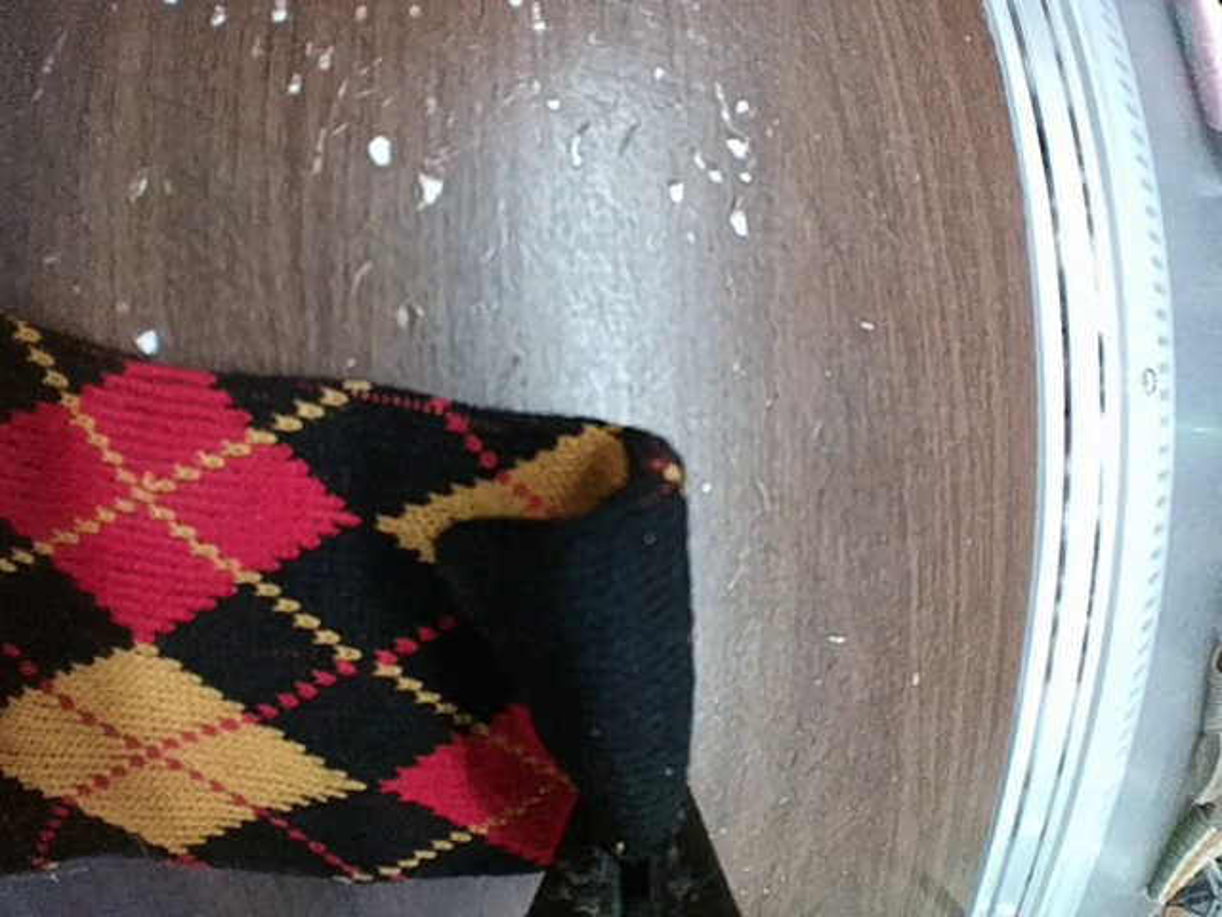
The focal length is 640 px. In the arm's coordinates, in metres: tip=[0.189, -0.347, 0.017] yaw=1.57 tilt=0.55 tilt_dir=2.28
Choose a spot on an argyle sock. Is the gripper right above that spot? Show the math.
Argyle sock: pixel (302, 606)
Spot straight below the gripper: (601, 773)
Gap right in the picture ~ -0.046 m
Gap up in the picture ~ 0.038 m
Picture right, in the arm's axes = (cos(yaw), sin(yaw)) = (cos(1.57), sin(1.57)) = (0.001, 1.000)
Picture up, in the arm's axes = (-sin(yaw), cos(yaw)) = (-1.000, 0.001)
Move = gap right * picture right + gap up * picture up = -0.046 * (0.001, 1.000) + 0.038 * (-1.000, 0.001) = (-0.038, -0.046) m
Goal = tip + move = (0.189, -0.347) + (-0.038, -0.046) = (0.151, -0.393) m
Length of the move = sqrt((-0.038)**2 + (-0.046)**2) = 0.060 m
Lined up (within 0.02 m)? 0.060 >= 0.02, so no
